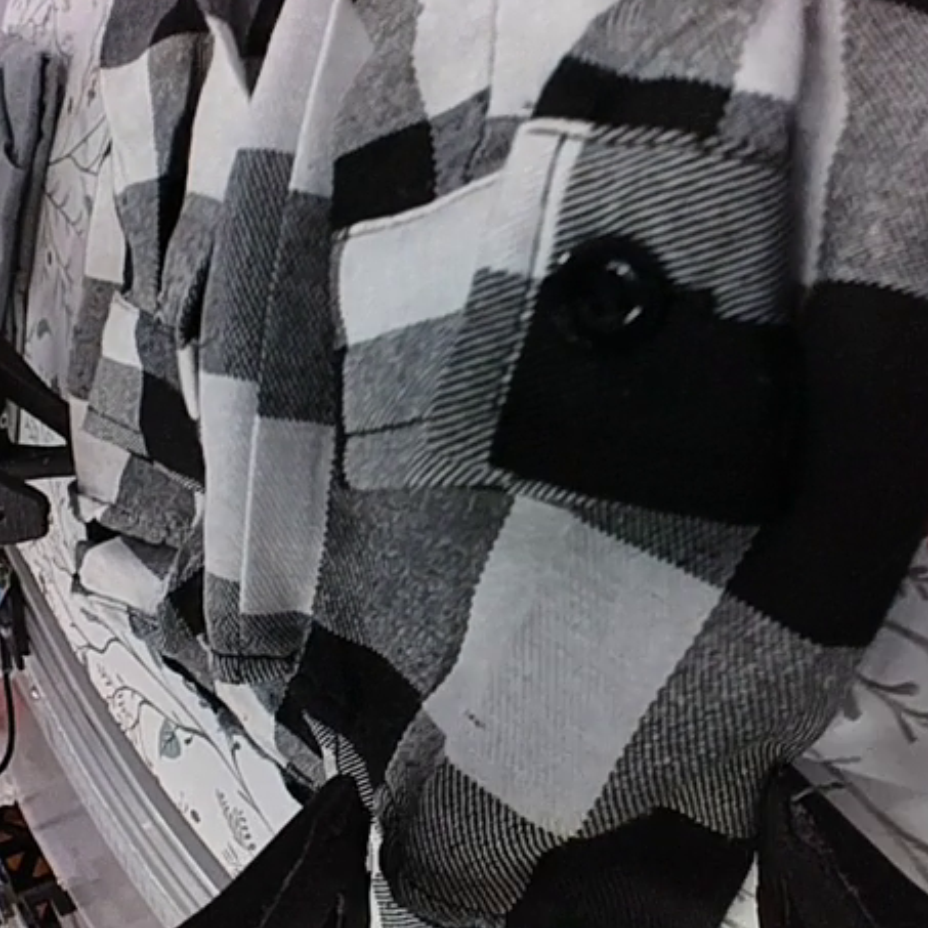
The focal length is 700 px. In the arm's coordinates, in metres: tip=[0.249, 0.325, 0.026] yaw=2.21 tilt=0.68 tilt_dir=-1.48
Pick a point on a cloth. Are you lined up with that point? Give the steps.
Cloth: at (396, 320)
Where the gripper would land if it went straight down: (562, 806)
Error right in the picture ≈ -0.023 m
Error up in the picture ≈ 0.071 m
Picture right, in the arm's axes = (cos(yaw), sin(yaw)) = (cos(2.21), sin(2.21)) = (-0.597, 0.803)
Picture up, in the arm's axes = (-sin(yaw), cos(yaw)) = (-0.803, -0.597)
Move = error right · picture right + error up · picture up = -0.023 · (-0.597, 0.803) + 0.071 · (-0.803, -0.597) = (-0.043, -0.061) m
New position = tip + move = (0.249, 0.325) + (-0.043, -0.061) = (0.206, 0.264) m
Distance to move = √((-0.043)² + (-0.061)²) = 0.075 m
Lined up (within 0.02 m)? 0.075 ≥ 0.02, so no
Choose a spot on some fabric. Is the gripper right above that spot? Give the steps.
Fabric: at (5, 95)
Where the gripper would land if it went straight down: (562, 806)
Error right in the picture ≈ -0.344 m
Error up in the picture ≈ 0.228 m
Picture right, in the arm's axes = (cos(yaw), sin(yaw)) = (cos(2.21), sin(2.21)) = (-0.597, 0.803)
Picture up, in the arm's axes = (-sin(yaw), cos(yaw)) = (-0.803, -0.597)
Move = error right · picture right + error up · picture up = -0.344 · (-0.597, 0.803) + 0.228 · (-0.803, -0.597) = (0.022, -0.412) m
New position = tip + move = (0.249, 0.325) + (0.022, -0.412) = (0.271, -0.087) m
Distance to move = √(0.022² + (-0.412)²) = 0.413 m
Lined up (within 0.02 m)? 0.413 ≥ 0.02, so no
